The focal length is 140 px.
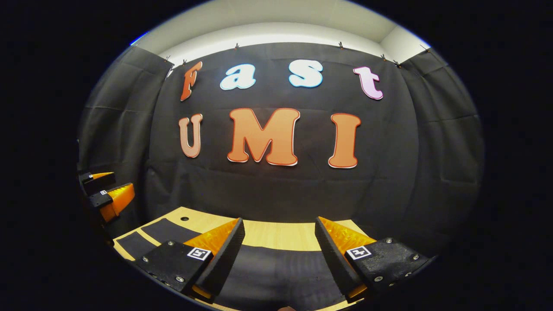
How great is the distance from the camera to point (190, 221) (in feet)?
1.928

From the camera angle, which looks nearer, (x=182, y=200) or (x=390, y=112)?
(x=390, y=112)

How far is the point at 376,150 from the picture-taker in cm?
62.9

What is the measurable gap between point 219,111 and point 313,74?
0.570 meters

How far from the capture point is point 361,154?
0.634 meters

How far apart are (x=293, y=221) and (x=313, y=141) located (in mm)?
505

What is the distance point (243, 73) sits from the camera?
641 millimetres

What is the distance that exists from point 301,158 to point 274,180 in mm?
176

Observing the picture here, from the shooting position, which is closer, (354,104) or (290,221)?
(354,104)

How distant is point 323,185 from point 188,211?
0.850 meters

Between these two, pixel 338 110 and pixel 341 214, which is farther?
pixel 341 214

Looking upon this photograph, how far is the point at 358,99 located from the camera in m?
0.605

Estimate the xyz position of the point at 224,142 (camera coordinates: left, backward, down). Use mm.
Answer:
(271, -677, -96)

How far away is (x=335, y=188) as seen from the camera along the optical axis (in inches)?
26.16

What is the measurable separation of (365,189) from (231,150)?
2.551 ft

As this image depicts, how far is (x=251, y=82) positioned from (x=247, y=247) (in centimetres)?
91.1

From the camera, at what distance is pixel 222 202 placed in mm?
717

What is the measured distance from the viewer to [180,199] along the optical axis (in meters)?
0.736

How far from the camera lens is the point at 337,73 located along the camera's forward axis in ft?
1.958

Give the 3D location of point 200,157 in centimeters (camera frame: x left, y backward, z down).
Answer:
(43.7, -70.6, -1.3)

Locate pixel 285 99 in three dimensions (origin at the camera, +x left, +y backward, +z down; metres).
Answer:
(-0.042, -0.631, -0.333)
